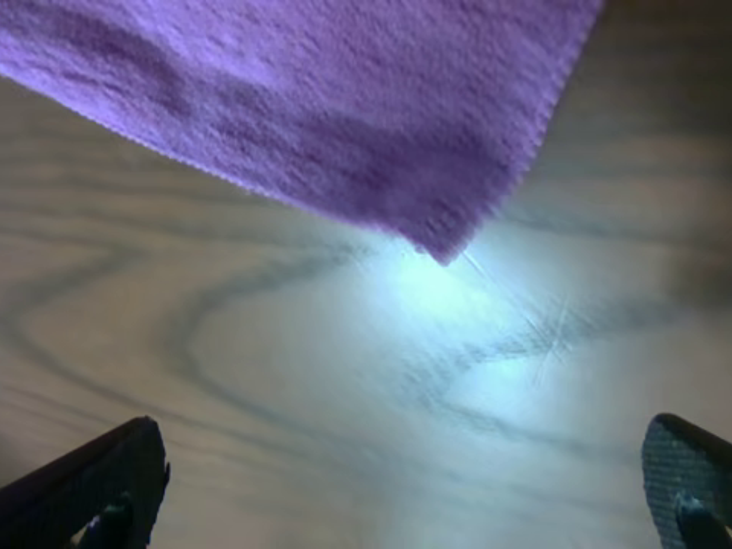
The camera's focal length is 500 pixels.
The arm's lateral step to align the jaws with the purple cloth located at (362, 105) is 0.8 cm to the left.
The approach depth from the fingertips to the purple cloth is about 4.6 cm.
